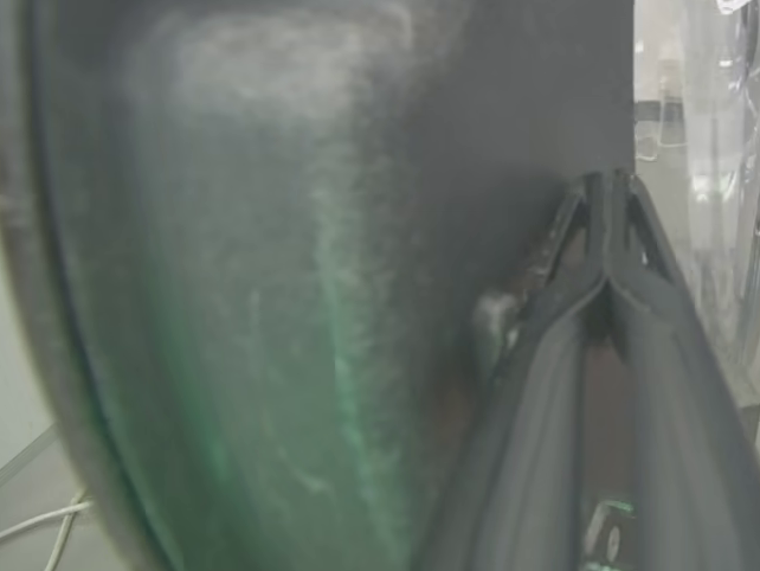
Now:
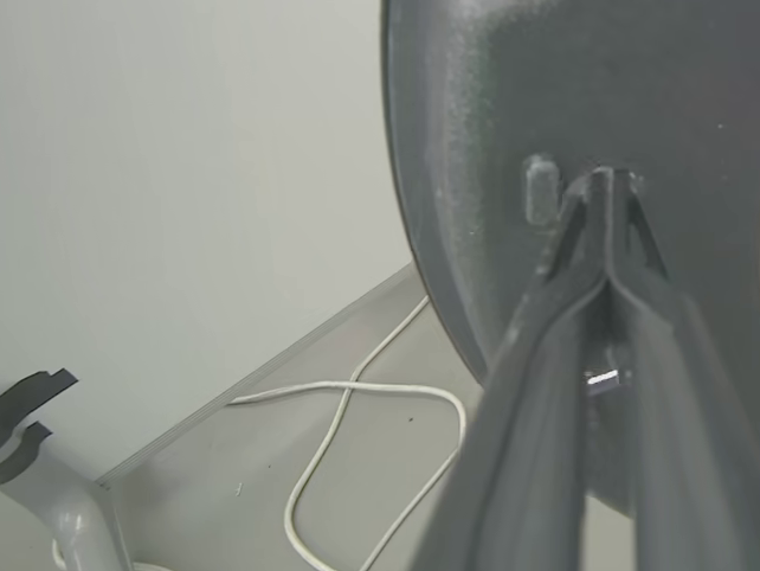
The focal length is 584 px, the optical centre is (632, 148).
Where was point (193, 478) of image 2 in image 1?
out of view
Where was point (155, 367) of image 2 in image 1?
out of view
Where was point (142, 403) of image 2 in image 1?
out of view
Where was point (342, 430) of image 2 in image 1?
[59, 560]
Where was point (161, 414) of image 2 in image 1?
out of view
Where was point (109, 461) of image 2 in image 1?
out of view
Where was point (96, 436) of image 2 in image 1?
out of view
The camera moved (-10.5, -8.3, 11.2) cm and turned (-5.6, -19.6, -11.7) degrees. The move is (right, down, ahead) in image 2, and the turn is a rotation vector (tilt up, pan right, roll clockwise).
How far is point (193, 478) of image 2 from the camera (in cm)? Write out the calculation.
Same point in image 1: out of view, so can't triangulate
Depth by eye ~ 71.2 cm
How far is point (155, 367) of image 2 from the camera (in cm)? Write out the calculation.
Same point in image 1: out of view, so can't triangulate
Depth by eye ~ 68.7 cm
